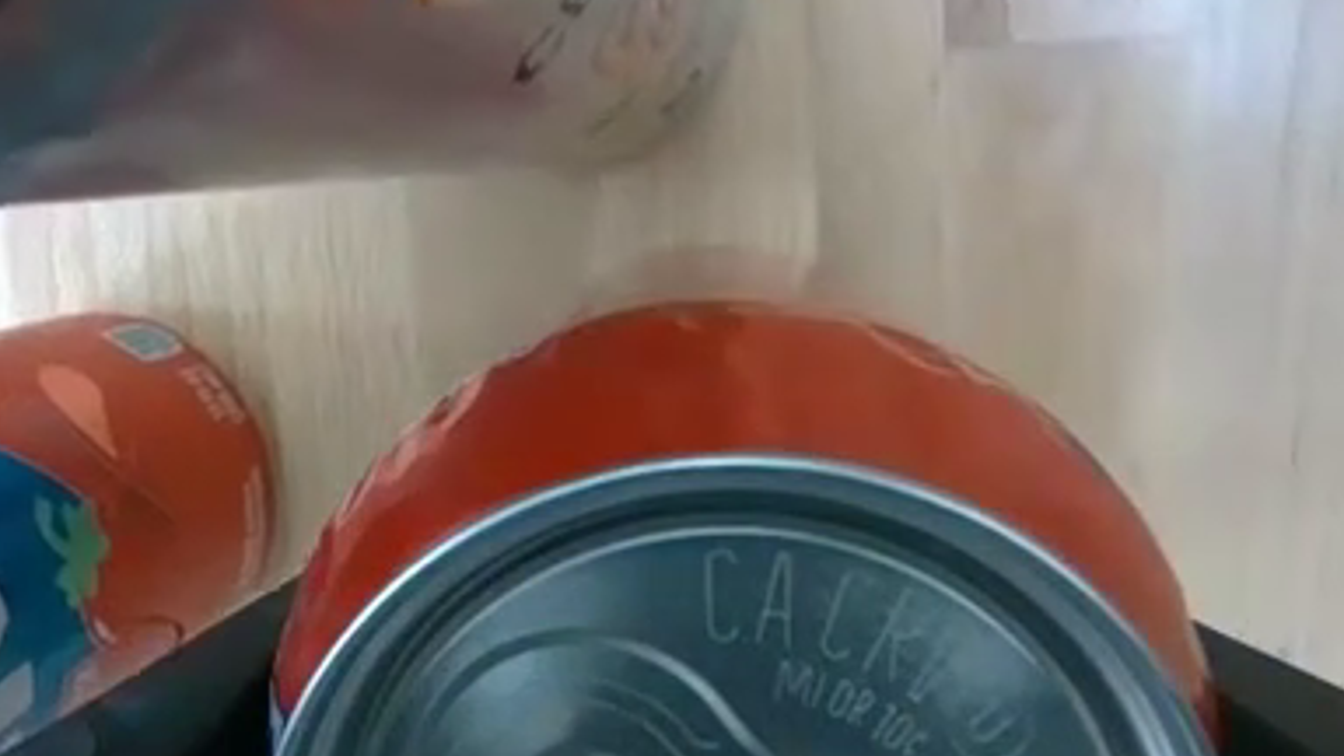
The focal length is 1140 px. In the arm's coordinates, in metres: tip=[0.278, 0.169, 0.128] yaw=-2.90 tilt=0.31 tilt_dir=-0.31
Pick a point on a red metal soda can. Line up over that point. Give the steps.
Red metal soda can: at (747, 726)
Spot straight below the gripper: (702, 617)
Gap right in the picture ≈ 0.010 m
Gap up in the picture ≈ 0.006 m (as if seen from straight overhead; perspective puts the point's pixel below the landing spot)
Picture right, in the arm's axes = (cos(yaw), sin(yaw)) = (cos(-2.90), sin(-2.90)) = (-0.971, -0.239)
Picture up, in the arm's axes = (-sin(yaw), cos(yaw)) = (0.239, -0.971)
Move = gap right * picture right + gap up * picture up = 0.010 * (-0.971, -0.239) + 0.006 * (0.239, -0.971) = (-0.008, -0.008) m
New position = tip + move = (0.278, 0.169) + (-0.008, -0.008) = (0.270, 0.161) m
Length of the move = sqrt((-0.008)^2 + (-0.008)^2) = 0.011 m
Lined up to begin with (within 0.02 m)? 0.011 < 0.02, so yes
